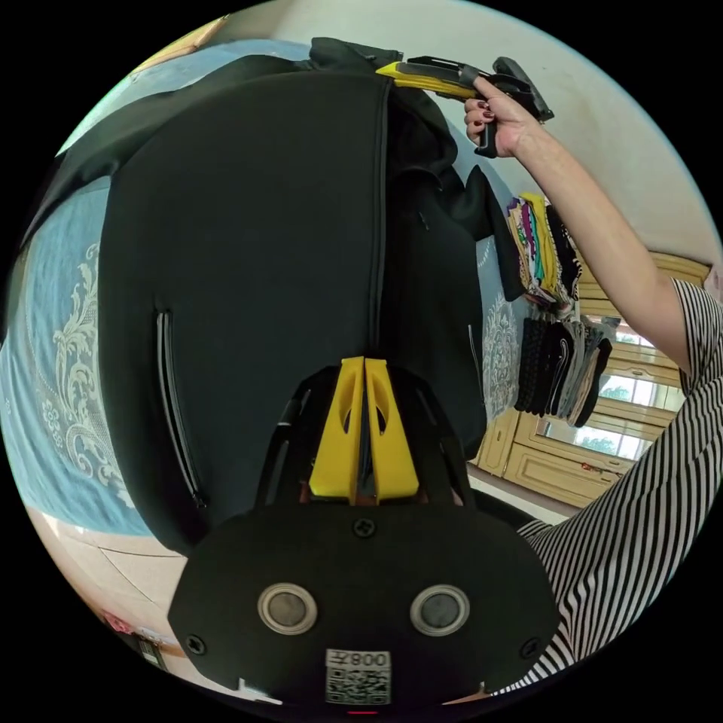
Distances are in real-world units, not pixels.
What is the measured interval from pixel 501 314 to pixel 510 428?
4.789ft

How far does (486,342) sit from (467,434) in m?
0.254

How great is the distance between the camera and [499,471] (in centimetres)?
161.6

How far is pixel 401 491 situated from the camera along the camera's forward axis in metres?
0.062

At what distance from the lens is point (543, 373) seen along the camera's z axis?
0.698 meters

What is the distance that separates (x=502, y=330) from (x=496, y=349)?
7.4cm

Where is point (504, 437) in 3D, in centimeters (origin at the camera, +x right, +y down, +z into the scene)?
(125.3, 59.7, 157.7)

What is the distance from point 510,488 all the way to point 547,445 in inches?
21.24

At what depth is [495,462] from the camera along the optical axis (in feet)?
5.416

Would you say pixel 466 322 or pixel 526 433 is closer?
pixel 466 322

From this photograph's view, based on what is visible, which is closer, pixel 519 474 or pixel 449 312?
pixel 449 312

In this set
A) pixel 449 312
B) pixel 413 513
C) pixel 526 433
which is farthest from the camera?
pixel 526 433

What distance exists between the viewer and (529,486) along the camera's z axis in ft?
4.586

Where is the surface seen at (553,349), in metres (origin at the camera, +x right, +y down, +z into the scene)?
(0.778, -0.083, 0.654)

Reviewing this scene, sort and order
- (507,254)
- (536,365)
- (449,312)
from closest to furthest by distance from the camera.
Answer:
(449,312)
(507,254)
(536,365)

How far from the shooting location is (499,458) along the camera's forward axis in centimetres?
161.7

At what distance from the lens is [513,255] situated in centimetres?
50.1

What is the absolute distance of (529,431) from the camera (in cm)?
140.5

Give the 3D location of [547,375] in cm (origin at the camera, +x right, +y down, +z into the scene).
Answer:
(77.2, 2.5, 68.7)

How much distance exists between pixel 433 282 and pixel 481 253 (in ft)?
0.915

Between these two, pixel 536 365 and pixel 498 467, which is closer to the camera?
pixel 536 365

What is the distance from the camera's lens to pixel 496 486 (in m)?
1.550

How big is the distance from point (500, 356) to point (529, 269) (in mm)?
351
